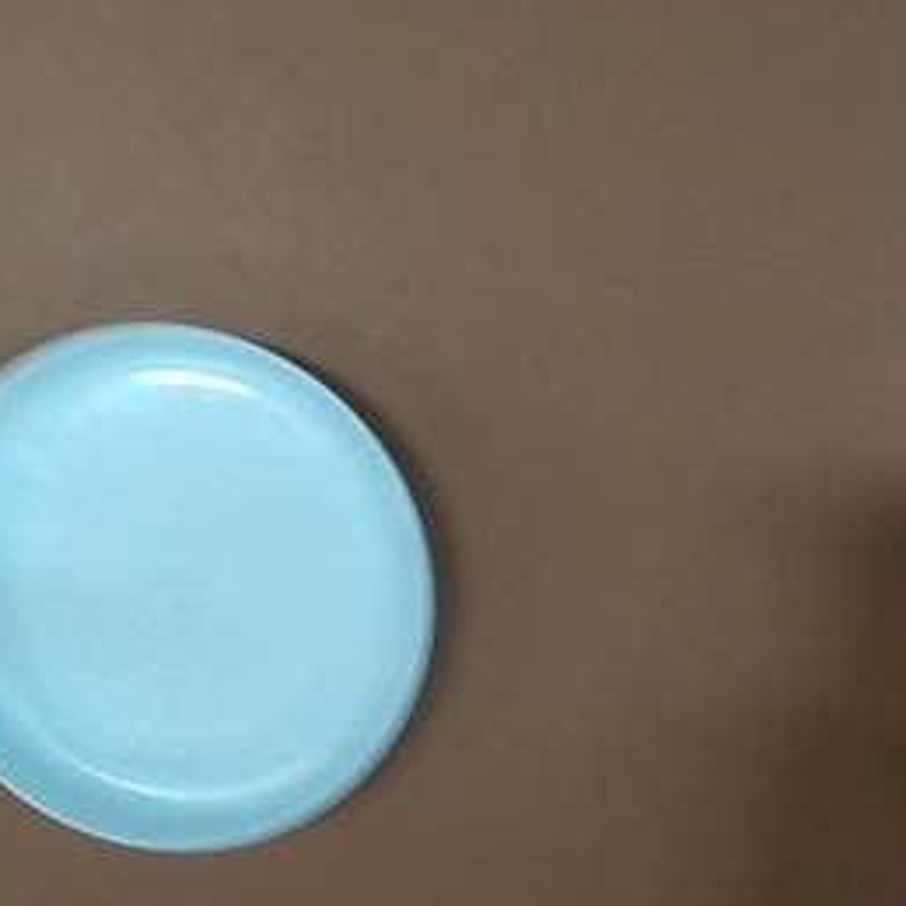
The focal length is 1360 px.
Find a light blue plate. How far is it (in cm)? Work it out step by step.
Pixel: (162, 543)
Opposite edges: (166, 327), (166, 848)
Apparent size = 848 − 327 = 521 px
Physical size ≈ 18.6 cm
Depth = focal length × physical size / apparent size = 1360 × 18.6 / 521 = 48.6 cm
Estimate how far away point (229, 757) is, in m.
0.496
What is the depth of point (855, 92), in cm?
46.2
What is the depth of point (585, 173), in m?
0.467
